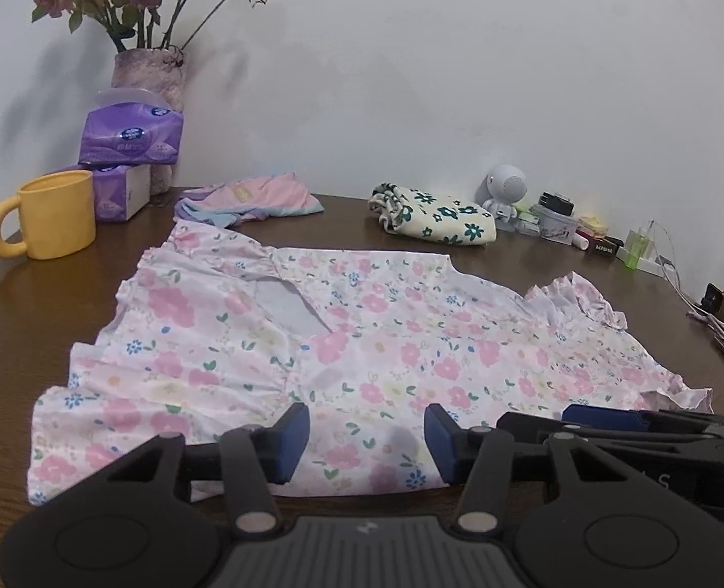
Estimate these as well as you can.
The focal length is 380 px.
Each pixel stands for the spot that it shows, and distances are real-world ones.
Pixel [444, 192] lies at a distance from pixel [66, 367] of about 71.9 cm.
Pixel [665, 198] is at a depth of 88.4 cm.
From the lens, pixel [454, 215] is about 53.4 cm away.
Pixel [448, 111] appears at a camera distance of 67.3 cm.
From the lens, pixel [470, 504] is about 6.2 cm away.
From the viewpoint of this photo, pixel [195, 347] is 19.5 cm away.
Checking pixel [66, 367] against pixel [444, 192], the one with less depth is pixel [66, 367].
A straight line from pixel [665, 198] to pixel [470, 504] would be 130.3 cm long.
